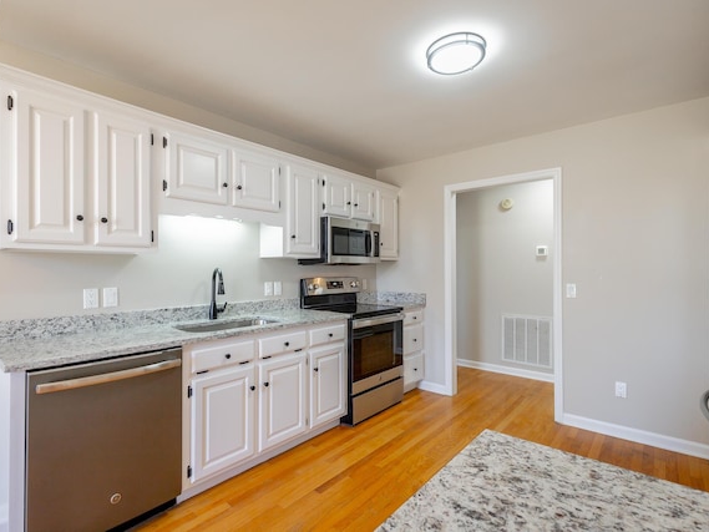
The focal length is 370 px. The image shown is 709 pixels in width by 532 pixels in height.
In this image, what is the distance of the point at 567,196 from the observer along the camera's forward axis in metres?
3.22

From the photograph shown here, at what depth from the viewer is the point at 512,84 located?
95.6 inches

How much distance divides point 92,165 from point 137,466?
159 cm

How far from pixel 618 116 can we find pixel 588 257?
1.13 meters

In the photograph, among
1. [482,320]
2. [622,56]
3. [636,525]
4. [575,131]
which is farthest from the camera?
[482,320]

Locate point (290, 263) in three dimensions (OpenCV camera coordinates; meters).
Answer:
(-0.59, -0.02, 3.50)

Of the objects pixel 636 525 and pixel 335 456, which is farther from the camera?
pixel 335 456

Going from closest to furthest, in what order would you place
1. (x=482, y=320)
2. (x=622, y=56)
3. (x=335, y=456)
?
(x=622, y=56) < (x=335, y=456) < (x=482, y=320)

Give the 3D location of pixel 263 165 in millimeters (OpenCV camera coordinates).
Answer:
(-694, -770, 2858)

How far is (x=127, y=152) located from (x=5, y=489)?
1.69 m

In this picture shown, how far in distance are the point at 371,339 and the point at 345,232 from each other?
1028 millimetres

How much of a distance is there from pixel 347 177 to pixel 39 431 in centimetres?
286

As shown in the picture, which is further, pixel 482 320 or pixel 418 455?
pixel 482 320

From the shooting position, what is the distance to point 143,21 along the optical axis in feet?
5.99

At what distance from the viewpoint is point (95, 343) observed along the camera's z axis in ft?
6.20

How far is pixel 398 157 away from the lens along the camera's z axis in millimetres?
4077

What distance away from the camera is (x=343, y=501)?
2128 mm

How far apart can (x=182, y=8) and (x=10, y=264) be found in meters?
1.59

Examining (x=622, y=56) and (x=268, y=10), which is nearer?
(x=268, y=10)

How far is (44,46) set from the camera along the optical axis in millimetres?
2029

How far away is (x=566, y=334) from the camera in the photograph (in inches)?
127

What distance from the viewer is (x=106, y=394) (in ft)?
5.73

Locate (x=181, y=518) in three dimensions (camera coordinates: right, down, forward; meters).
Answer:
(-0.91, 1.33, 1.97)
